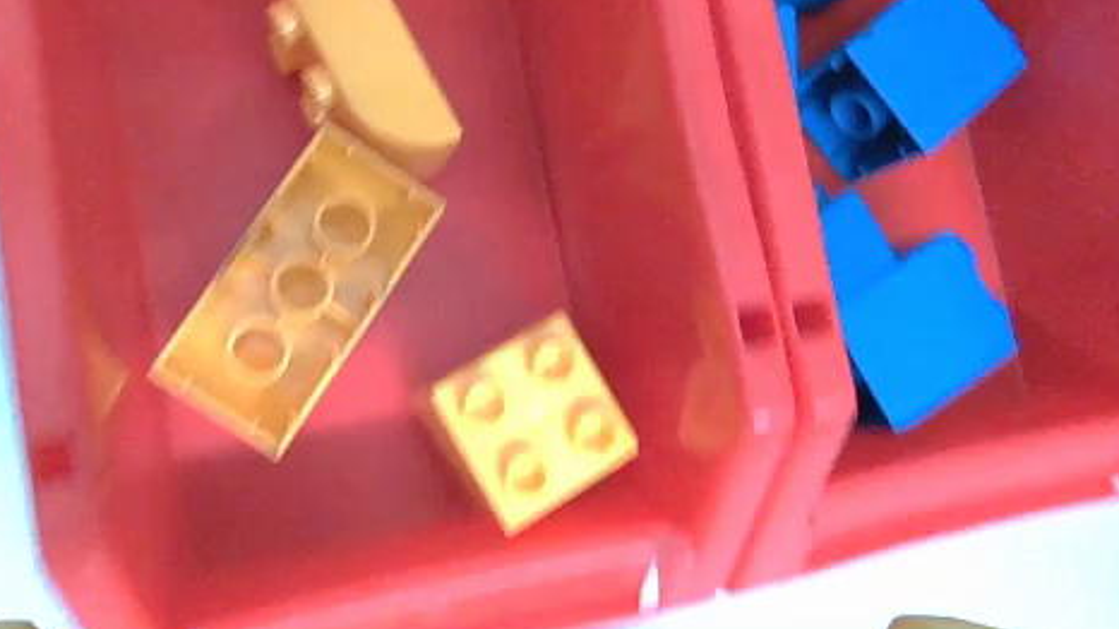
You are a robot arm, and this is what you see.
is the yellow lego at (332, 241) thinner than 6 cm across
Options: Yes | No
-> Yes
Give me the depth of the yellow-orange lego at (337, 25).
Options: 9.5 cm | 19.5 cm
-> 19.5 cm
The yellow lego at (332, 241) from the yellow-orange lego at (337, 25), distance?
Options: 7.8 cm | 4.5 cm
-> 4.5 cm
Need the yellow lego at (332, 241)'s length.
Options: 3.8 cm | 6.4 cm
-> 6.4 cm
